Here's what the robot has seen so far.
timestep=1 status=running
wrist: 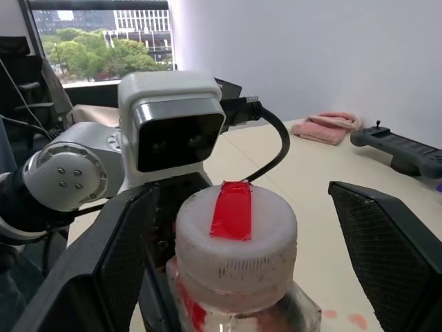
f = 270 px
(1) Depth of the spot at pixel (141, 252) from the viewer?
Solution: I'd say 81 millimeters.
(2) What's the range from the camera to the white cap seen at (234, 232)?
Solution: 87 millimeters.
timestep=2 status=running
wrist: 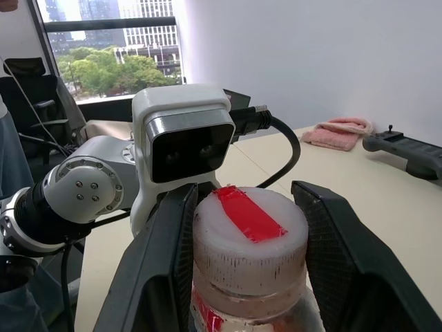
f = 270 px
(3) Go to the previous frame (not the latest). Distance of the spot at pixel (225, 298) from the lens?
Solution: I'd say 85 millimeters.
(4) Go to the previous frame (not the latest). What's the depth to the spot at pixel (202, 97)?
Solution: Somewhere near 133 millimeters.
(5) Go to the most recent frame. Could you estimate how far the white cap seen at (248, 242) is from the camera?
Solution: Approximately 77 millimeters.
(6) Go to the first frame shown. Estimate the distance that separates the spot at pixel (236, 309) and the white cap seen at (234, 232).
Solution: Roughly 25 millimeters in a straight line.
